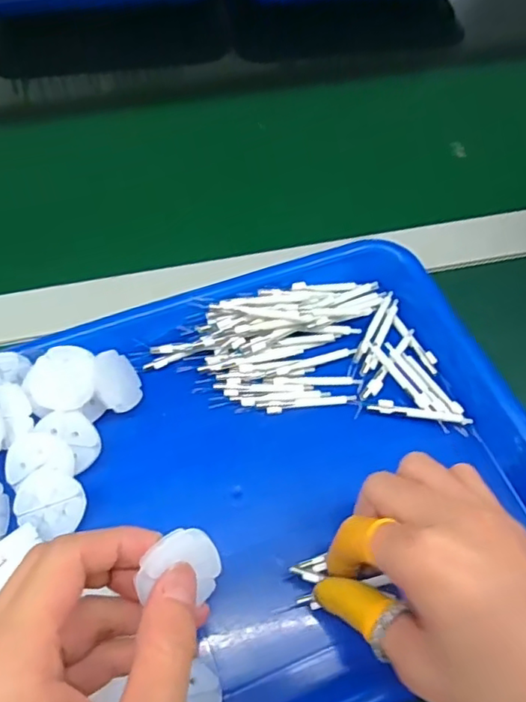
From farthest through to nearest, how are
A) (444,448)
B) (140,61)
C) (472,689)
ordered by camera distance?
(140,61) > (444,448) > (472,689)

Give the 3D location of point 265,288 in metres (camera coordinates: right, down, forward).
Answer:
(0.001, -0.036, 0.363)

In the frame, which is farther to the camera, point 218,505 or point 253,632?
point 218,505

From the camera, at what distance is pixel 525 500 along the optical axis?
32.4cm

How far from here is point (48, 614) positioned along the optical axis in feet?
0.574

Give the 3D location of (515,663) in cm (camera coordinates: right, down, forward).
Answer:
(8.9, 11.0, 19.8)

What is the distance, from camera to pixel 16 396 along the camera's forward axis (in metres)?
0.309

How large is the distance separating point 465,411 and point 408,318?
71mm

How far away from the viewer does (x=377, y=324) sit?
14.83 inches

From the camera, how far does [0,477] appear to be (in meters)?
0.297

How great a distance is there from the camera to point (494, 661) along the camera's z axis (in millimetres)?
201

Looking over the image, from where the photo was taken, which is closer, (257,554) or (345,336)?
(257,554)

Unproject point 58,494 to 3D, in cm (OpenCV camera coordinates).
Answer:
(-10.5, 7.5, 28.7)

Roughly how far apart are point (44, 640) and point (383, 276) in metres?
0.299

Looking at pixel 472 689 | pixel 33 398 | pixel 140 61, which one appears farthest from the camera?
pixel 140 61

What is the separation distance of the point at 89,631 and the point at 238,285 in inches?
8.45

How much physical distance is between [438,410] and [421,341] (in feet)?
0.162

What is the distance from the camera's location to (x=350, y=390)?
0.353 meters

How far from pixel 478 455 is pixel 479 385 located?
41 mm

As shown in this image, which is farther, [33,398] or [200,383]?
[200,383]

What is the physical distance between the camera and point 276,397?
34.4 cm

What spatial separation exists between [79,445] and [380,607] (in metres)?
0.171

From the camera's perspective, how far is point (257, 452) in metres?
0.327
